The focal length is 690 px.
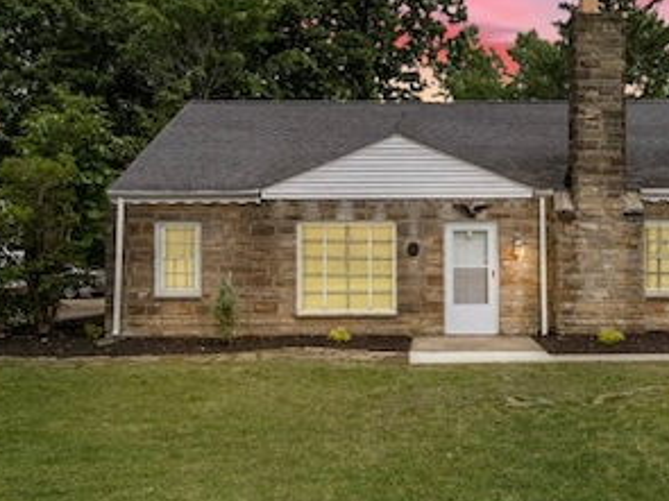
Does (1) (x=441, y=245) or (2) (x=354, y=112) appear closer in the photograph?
(1) (x=441, y=245)

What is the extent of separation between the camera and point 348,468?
5.68m

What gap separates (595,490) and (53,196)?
12584 mm

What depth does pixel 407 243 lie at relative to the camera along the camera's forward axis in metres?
13.5

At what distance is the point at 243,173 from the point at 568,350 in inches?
296

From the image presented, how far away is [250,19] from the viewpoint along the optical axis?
1001 inches

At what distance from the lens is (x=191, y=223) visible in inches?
564

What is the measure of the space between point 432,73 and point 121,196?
20.1 meters

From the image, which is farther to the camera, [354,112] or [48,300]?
[354,112]

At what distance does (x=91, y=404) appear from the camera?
8.44m

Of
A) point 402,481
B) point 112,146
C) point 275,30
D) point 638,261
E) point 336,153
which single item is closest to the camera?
point 402,481

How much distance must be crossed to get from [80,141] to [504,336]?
14964 mm

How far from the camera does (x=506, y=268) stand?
13266mm

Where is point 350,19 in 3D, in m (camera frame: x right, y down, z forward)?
(0.83, -9.87, 29.58)

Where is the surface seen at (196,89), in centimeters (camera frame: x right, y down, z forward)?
(-488, -593, 2638)

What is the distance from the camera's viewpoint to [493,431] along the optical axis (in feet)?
21.6

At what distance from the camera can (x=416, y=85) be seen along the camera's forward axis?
31048 millimetres

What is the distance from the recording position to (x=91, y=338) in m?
13.8

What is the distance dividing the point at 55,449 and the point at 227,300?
7.23 metres

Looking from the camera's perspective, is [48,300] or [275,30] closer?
[48,300]

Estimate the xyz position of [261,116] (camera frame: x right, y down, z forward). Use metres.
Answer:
(-1.67, -3.31, 17.48)

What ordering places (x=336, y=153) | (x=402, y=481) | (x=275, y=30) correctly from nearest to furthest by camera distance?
(x=402, y=481) < (x=336, y=153) < (x=275, y=30)

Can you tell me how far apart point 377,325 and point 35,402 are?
6536 mm
